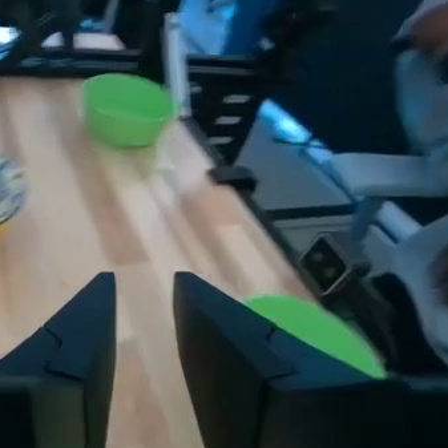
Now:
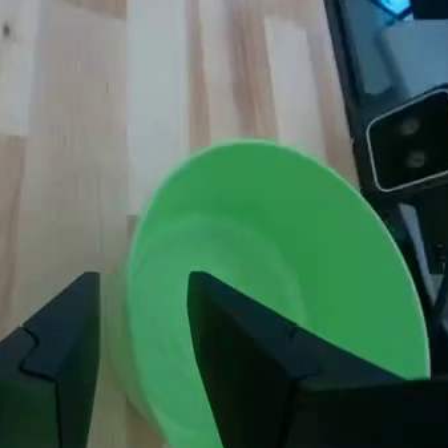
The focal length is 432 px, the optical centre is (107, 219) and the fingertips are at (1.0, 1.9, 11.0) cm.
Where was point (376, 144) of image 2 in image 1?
[308, 271]
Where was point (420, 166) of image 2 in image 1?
[334, 275]
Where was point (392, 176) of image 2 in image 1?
[324, 283]
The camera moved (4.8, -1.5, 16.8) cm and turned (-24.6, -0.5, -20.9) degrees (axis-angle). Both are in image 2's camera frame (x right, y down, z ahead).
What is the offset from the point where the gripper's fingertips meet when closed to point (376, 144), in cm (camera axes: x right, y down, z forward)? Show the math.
In image 1: (308, 271)
Lens distortion: small
Corrected for the turn = (308, 271) rotated by (24.6, 0.5, 20.9) degrees = (315, 157)
Disparity in x = 315 - 376 = -61 px
Pixels from centre = 315 - 107 = 208 px
Depth = (focal length * move right - pixels from centre * move ahead) / disparity = (432 * 4.8 - 208 * 16.8) / (-61) = (2073.6 - 3494.4) / (-61) = -1420.8 / (-61) = 23.3 cm
Right of the camera ≈ 14.7 cm
Down from the camera ≈ -4.1 cm
From the fingertips = (right, down, depth) - fingertips = (14.7, -4.1, 23.3) - (1.0, 1.9, 11.0) = (13.7, -6.0, 12.3) cm
Between the fingers? no
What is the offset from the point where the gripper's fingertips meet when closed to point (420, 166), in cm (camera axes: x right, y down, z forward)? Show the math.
In image 1: (334, 275)
Lens distortion: small
Corrected for the turn = (334, 275) rotated by (24.6, 0.5, 20.9) degrees = (337, 170)
Disparity in x = 337 - 420 = -83 px
Pixels from centre = 337 - 107 = 230 px
Depth = (focal length * move right - pixels from centre * move ahead) / disparity = (432 * 4.8 - 230 * 16.8) / (-83) = (2073.6 - 3864) / (-83) = -1790.4 / (-83) = 21.6 cm
Right of the camera ≈ 15.9 cm
Down from the camera ≈ -2.7 cm
From the fingertips = (right, down, depth) - fingertips = (15.9, -2.7, 21.6) - (1.0, 1.9, 11.0) = (14.9, -4.6, 10.6) cm
Between the fingers? no
